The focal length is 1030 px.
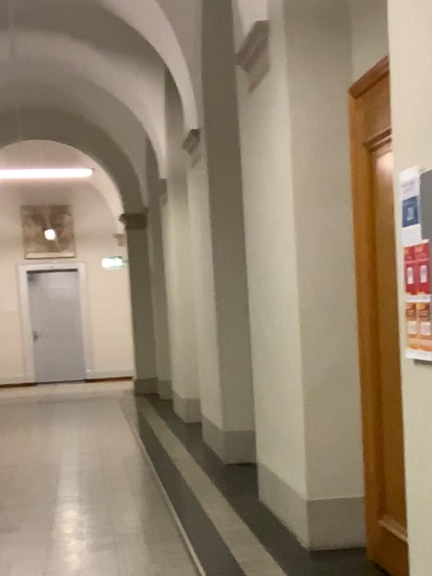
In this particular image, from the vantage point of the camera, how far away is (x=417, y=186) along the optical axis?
3590 millimetres

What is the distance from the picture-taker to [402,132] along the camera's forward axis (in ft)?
12.2

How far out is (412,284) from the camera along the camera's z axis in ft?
12.1

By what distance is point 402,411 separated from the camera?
401 cm
